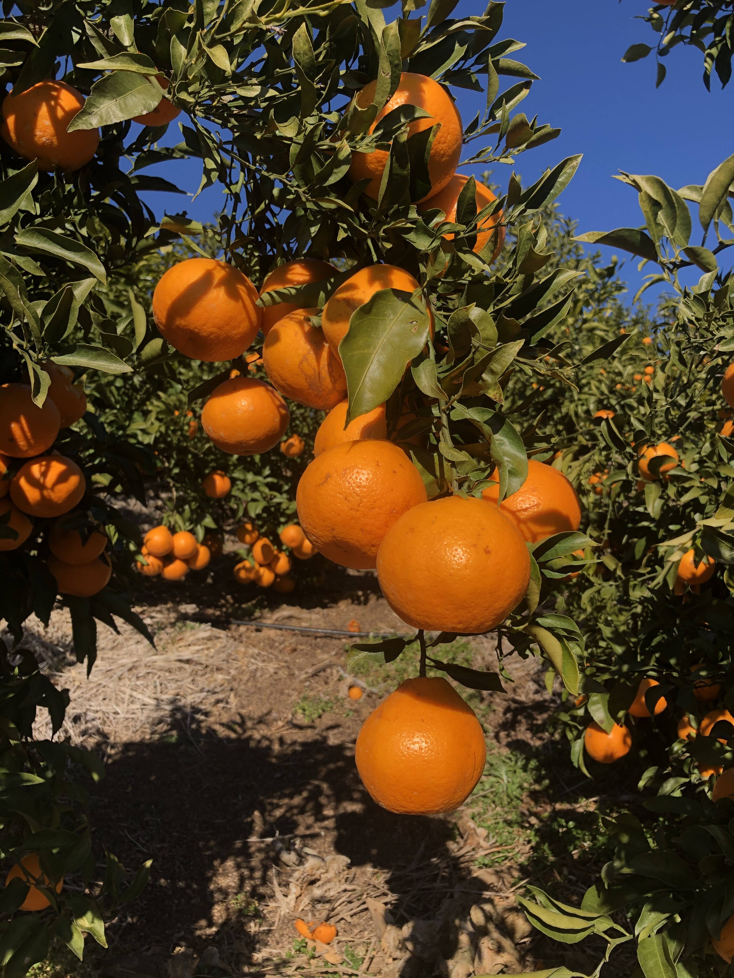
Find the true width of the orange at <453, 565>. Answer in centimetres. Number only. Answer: 7.8
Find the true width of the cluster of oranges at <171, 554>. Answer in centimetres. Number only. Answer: 14.6
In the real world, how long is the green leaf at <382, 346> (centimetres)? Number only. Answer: 7.3
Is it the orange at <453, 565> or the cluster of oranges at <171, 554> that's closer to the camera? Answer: orange
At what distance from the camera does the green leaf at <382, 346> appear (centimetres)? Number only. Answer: 49.5
